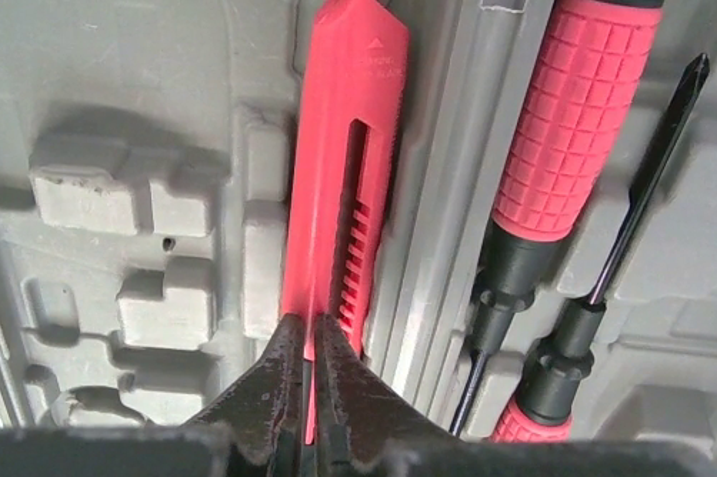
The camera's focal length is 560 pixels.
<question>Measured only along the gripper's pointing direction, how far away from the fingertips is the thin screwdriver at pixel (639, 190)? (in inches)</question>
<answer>0.5 in</answer>
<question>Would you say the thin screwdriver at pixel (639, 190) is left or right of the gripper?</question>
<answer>right</answer>
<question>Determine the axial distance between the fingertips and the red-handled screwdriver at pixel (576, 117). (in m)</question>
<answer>0.012 m</answer>
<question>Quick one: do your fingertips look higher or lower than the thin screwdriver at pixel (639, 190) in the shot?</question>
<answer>lower</answer>
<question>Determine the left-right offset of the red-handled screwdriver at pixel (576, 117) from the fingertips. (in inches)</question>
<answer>2.2 in right</answer>
